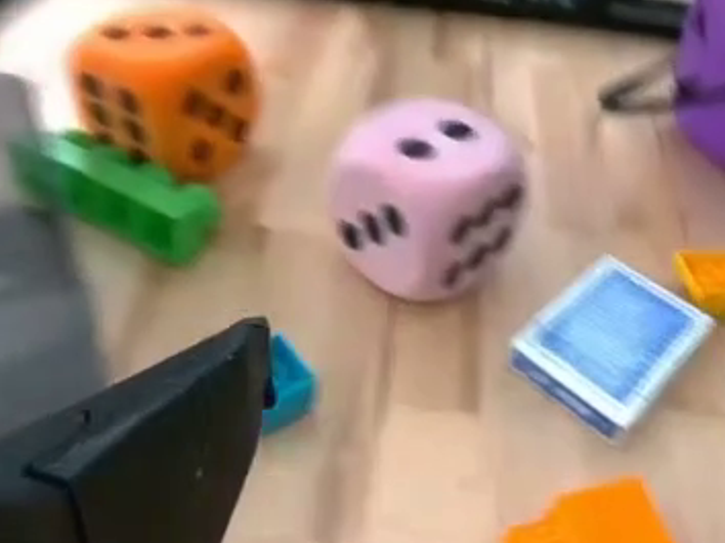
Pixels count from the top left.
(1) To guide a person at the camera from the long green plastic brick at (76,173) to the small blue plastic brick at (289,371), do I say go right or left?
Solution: right
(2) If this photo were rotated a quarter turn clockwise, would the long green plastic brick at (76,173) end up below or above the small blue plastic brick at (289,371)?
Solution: above
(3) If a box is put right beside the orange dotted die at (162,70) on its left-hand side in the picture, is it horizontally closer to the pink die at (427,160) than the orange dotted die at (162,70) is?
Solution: no
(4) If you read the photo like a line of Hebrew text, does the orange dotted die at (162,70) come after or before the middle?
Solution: after
